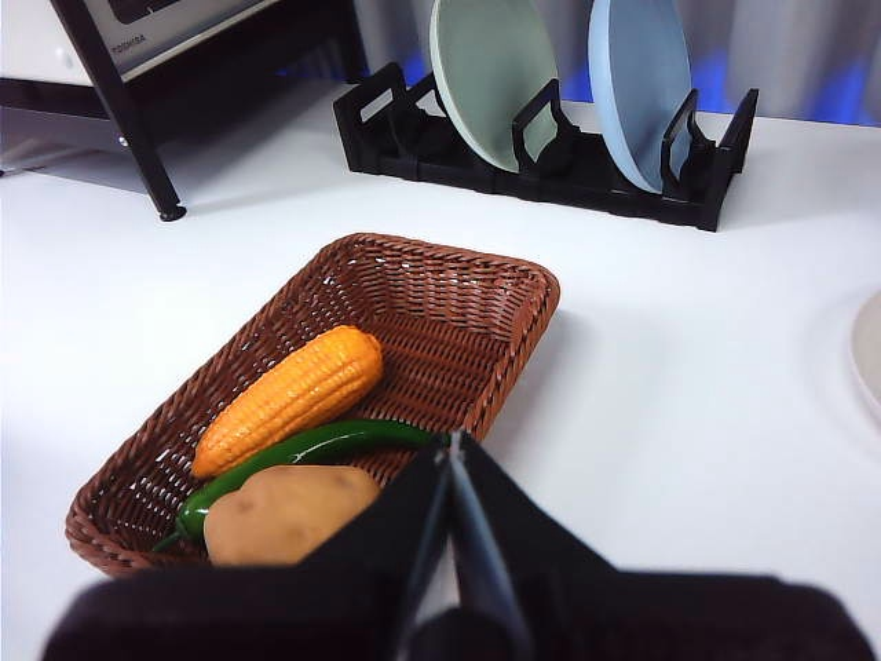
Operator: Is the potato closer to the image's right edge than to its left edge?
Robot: no
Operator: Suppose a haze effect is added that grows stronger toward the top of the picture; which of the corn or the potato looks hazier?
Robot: the corn
